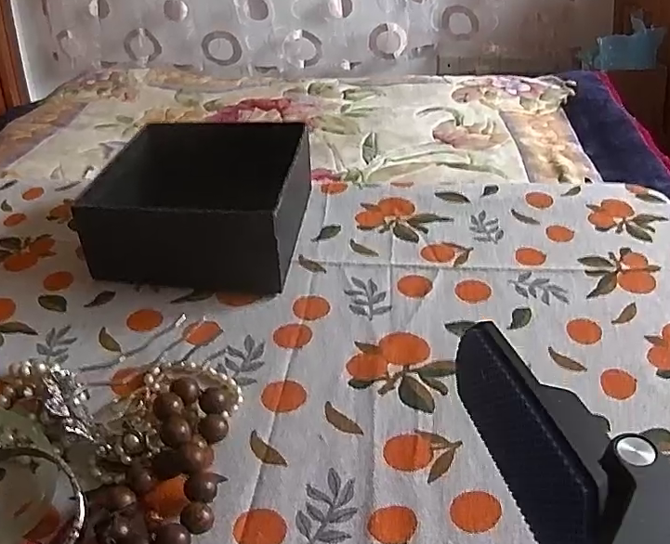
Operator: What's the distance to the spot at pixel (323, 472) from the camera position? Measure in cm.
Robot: 24.1
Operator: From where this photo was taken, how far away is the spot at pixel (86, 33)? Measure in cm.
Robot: 204.5
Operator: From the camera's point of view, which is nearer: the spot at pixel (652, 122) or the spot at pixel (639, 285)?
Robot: spot at pixel (639, 285)
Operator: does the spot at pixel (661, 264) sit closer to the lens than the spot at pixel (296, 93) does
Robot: yes
